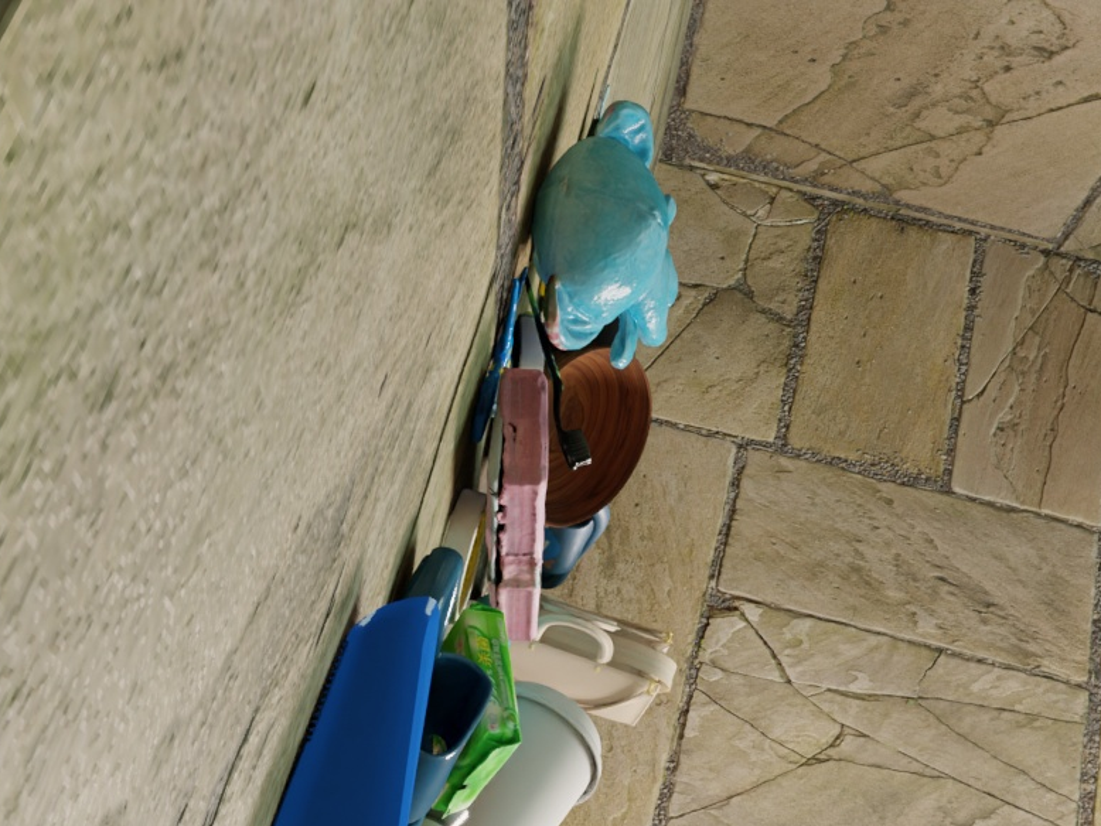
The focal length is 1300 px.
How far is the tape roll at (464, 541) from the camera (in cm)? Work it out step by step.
Edge pixels: (462, 490), (455, 619)
True span across the line of sight ≈ 8.8 cm
Apparent span = √((462 − 455)² + (619 − 490)²) = 129 px
Distance from the camera = focal length × true span ÷ apparent span = 1300 × 8.8 ÷ 129 = 88.7 cm
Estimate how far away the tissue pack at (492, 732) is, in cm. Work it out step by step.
Edge pixels: (478, 602), (464, 810)
True span across the line of sight ≈ 13.6 cm
Apparent span = √((478 − 464)² + (810 − 602)²) = 208 px
Distance from the camera = focal length × true span ÷ apparent span = 1300 × 13.6 ÷ 208 = 85.0 cm
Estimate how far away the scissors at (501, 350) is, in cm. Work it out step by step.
Edge pixels: (525, 278), (473, 444)
True span across the line of sight ≈ 11.6 cm
Apparent span = √((525 − 473)² + (444 − 278)²) = 174 px
Distance from the camera = focal length × true span ÷ apparent span = 1300 × 11.6 ÷ 174 = 86.7 cm
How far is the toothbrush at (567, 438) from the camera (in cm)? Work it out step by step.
Edge pixels: (523, 280), (584, 466)
True span across the line of sight ≈ 13.0 cm
Apparent span = √((584 − 523)² + (466 − 280)²) = 196 px
Distance from the camera = focal length × true span ÷ apparent span = 1300 × 13.0 ÷ 196 = 86.2 cm
